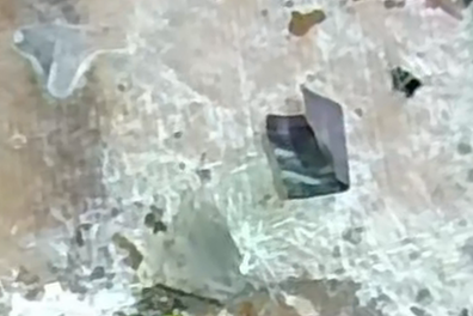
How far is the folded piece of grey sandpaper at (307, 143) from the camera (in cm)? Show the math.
Edges: (303, 86), (303, 199)
Physical size ≈ 8.8 cm
Size in pixels = 199 − 86 = 113 px
Focal length ≈ 940 px
Distance from the camera = focal length × physical size / size in pixels = 940 × 8.8 / 113 = 73.2 cm
